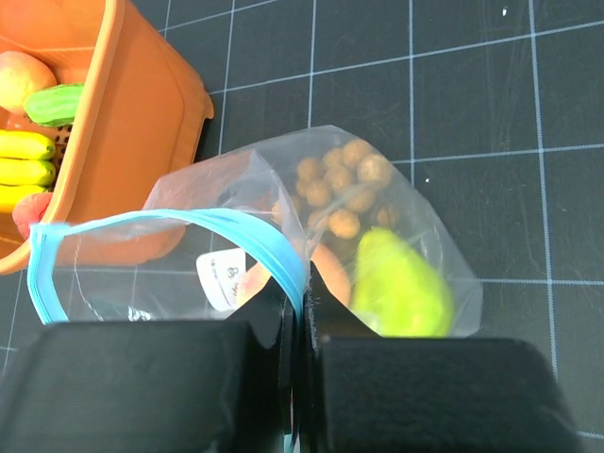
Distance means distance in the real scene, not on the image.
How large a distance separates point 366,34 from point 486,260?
256 mm

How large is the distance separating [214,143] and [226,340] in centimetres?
41.9

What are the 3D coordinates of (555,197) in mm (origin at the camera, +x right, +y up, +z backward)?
(203, 23, -295)

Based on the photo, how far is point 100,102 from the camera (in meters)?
0.28

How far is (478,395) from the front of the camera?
0.03 metres

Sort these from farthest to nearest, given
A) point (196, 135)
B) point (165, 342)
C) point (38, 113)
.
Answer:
1. point (38, 113)
2. point (196, 135)
3. point (165, 342)

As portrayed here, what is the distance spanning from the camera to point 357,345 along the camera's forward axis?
0.109ft

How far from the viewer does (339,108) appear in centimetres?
37.8

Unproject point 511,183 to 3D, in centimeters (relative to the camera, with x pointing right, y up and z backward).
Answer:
(17.4, 3.6, -30.8)

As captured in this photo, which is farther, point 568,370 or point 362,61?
point 362,61

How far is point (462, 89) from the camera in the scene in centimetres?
33.7

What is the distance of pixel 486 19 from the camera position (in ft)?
1.12

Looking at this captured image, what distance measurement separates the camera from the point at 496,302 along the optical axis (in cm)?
29.6

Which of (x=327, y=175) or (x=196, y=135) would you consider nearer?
(x=327, y=175)

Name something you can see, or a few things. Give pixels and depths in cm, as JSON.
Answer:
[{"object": "teal zipper", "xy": [241, 226], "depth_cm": 10.6}]

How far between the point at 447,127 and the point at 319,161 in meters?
0.12

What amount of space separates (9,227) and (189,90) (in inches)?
12.22

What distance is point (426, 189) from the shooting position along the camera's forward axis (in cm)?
33.2
